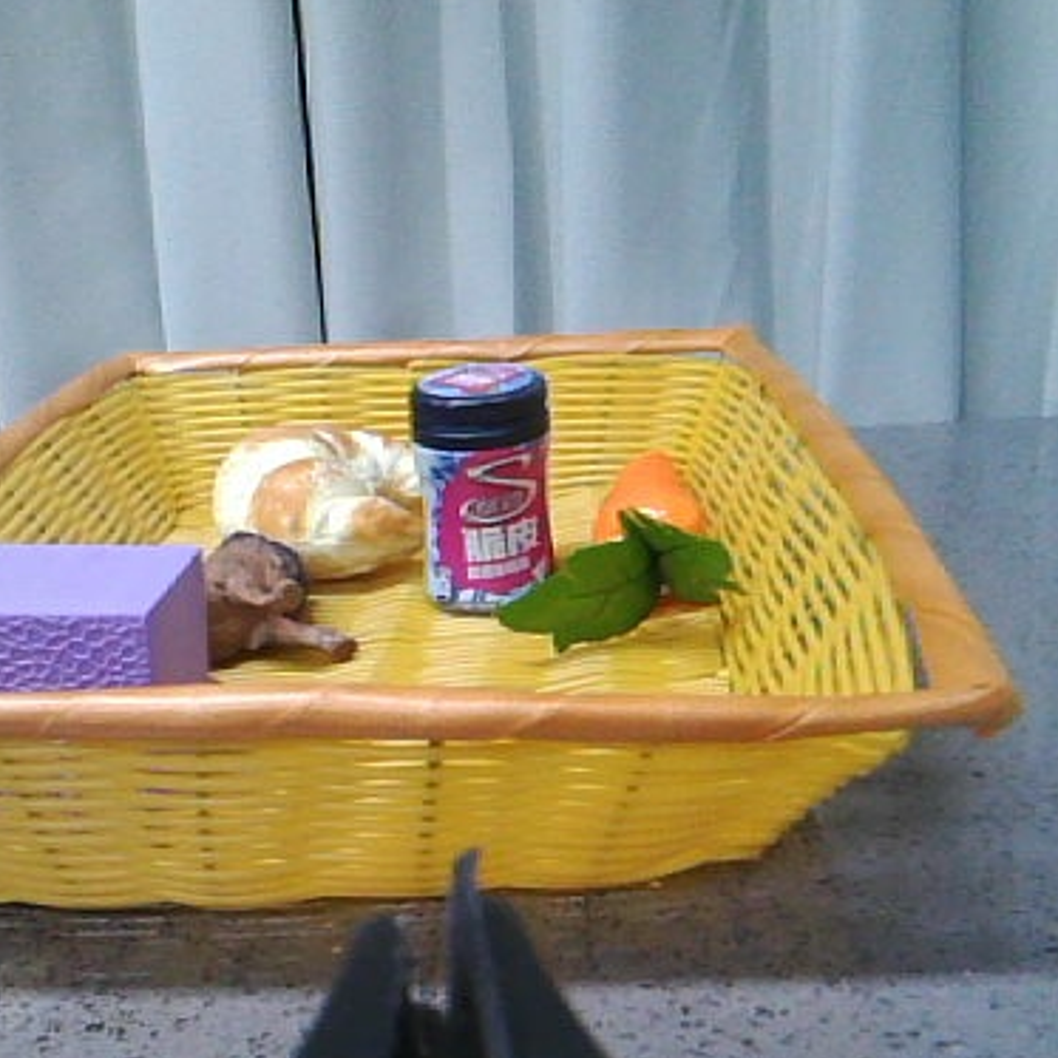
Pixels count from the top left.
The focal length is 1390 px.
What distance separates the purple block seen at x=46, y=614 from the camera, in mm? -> 312 millimetres
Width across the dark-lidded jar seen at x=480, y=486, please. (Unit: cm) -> 4.3 centimetres
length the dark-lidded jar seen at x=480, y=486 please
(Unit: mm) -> 86 millimetres
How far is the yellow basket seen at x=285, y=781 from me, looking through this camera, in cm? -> 27.3 centimetres
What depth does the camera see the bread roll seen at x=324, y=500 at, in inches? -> 19.9 inches
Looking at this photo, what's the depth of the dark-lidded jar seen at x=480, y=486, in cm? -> 46.7 centimetres
